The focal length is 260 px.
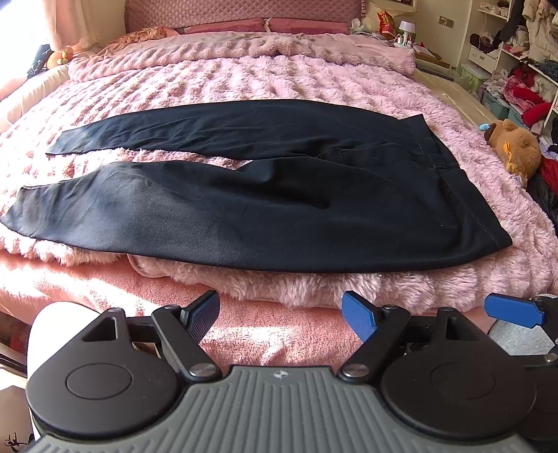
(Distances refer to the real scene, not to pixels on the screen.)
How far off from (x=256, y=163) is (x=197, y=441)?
355mm

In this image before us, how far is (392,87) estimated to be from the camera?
0.652 metres

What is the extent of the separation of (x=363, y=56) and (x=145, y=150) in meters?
0.895

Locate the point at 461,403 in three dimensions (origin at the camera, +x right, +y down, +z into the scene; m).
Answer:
(0.042, 0.040, 0.039)

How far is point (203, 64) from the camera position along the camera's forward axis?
80.5cm

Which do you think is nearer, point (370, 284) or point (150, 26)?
point (370, 284)

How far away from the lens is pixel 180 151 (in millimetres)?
419

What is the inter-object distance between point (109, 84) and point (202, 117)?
0.684 metres

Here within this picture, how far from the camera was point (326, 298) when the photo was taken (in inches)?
10.87

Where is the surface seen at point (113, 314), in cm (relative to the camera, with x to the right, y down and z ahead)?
(-6.4, 3.2, 8.3)

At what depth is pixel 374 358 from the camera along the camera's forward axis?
0.213ft

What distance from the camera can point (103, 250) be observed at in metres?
0.289

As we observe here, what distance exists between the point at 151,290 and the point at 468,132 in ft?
2.304

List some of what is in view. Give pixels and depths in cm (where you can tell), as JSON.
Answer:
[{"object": "small lamp", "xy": [407, 30], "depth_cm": 111.7}, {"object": "fluffy pink blanket", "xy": [243, 76], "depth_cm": 65.0}, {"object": "brown teddy bear", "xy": [513, 146]}]

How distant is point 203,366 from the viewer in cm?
6.2

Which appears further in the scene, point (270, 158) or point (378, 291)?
point (270, 158)

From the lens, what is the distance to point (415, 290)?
261 mm

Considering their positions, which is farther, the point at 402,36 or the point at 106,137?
the point at 402,36
